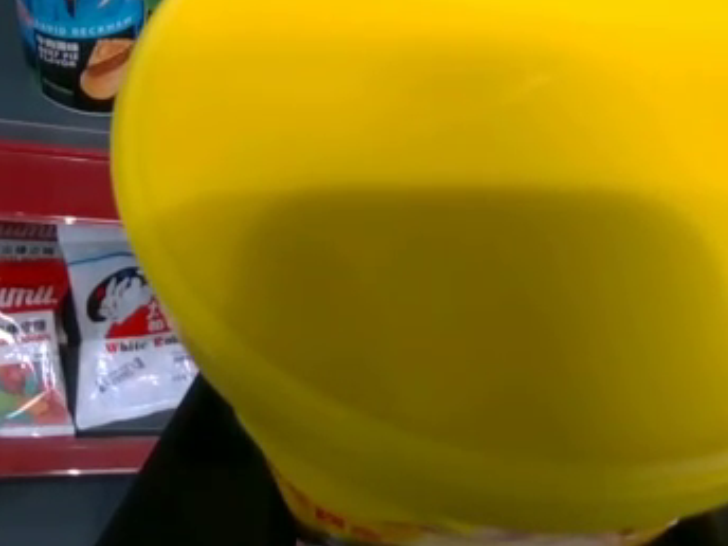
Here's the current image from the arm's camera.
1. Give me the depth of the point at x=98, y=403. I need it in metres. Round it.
Around 0.68 metres.
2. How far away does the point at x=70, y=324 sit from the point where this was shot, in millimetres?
Around 697 millimetres.
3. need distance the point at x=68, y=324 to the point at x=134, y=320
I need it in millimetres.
Approximately 62 millimetres.
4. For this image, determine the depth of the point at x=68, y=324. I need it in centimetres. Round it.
Somewhere near 70 centimetres.
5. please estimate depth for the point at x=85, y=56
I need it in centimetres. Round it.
Estimated at 32 centimetres.
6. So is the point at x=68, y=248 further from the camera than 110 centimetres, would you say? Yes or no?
no
